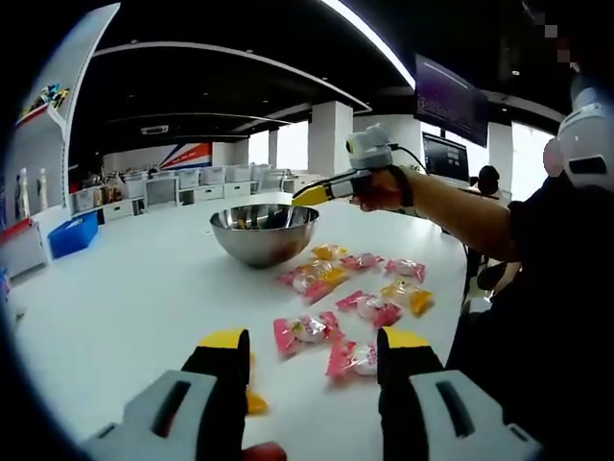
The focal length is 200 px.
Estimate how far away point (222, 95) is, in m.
3.295
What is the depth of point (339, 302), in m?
0.254
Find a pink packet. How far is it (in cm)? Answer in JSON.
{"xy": [297, 331], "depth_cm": 19.3}
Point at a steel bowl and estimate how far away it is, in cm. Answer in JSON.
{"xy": [267, 234], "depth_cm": 27.3}
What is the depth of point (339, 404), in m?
0.122
